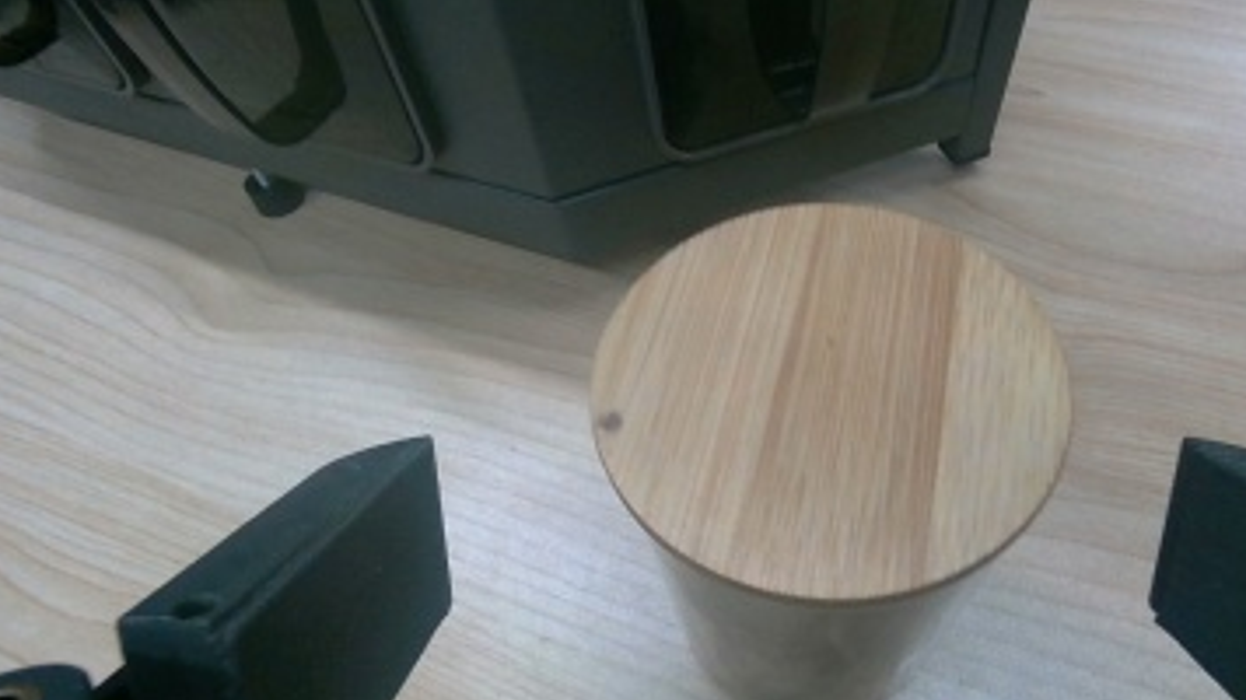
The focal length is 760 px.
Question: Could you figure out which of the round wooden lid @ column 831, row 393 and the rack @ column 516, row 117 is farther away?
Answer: the rack

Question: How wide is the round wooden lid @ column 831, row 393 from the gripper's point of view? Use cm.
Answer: approximately 5.9 cm

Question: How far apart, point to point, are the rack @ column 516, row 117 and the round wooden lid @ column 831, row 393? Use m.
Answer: approximately 0.101 m

